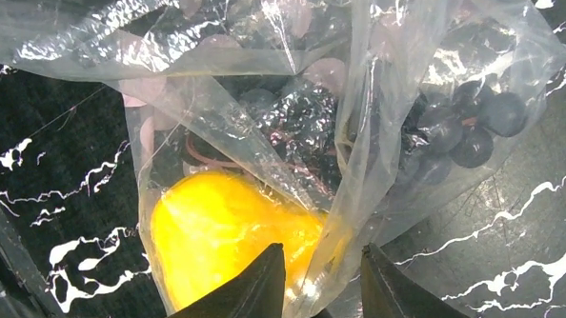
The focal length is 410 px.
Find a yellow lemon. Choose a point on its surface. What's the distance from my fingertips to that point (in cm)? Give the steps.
Where the fingertips would meet: at (321, 250), depth ≈ 14.9 cm
Yellow lemon: at (217, 221), depth ≈ 16.7 cm
Ahead = object depth - fingertip depth = 16.7 - 14.9 = 1.8 cm
Right of the fingertips ≈ -4.2 cm
Down from the fingertips ≈ -0.9 cm
Distance = √(ahead² + right² + down²) = √(1.8² + (-4.2)² + (-0.9)²) = 4.7 cm
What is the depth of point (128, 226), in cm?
24.2
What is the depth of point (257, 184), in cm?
17.6
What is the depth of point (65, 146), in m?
0.239
